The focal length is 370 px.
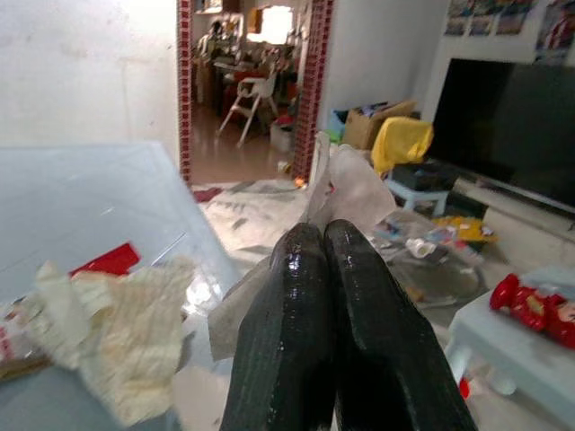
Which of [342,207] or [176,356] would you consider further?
[176,356]

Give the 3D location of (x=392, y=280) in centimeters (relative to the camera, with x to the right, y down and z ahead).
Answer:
(2.0, 1.3, 6.9)

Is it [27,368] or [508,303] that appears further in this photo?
[508,303]

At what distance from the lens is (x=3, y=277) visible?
1.049 feet

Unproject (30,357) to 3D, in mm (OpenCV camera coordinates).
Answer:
(-165, 94, 233)

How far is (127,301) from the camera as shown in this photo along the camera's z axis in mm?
241

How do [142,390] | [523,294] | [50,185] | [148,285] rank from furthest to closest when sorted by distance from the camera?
[523,294]
[50,185]
[148,285]
[142,390]

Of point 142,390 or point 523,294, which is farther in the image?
point 523,294

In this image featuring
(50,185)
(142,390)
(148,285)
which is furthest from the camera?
(50,185)

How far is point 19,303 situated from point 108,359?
134 millimetres

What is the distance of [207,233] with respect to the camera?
43.2 centimetres

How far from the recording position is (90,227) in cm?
41.7

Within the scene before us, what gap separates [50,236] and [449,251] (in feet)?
4.635

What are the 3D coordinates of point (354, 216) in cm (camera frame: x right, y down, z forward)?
(2.0, 0.2, 11.0)

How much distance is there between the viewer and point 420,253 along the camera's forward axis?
1370mm

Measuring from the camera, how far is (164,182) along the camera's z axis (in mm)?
565

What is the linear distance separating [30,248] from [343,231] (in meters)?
0.394

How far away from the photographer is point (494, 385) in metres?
1.134

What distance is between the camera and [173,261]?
0.294 metres

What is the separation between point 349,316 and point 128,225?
41.8cm

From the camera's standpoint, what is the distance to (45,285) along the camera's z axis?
0.225 metres

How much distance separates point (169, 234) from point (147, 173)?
0.218 m

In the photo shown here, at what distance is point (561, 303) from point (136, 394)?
0.831 m
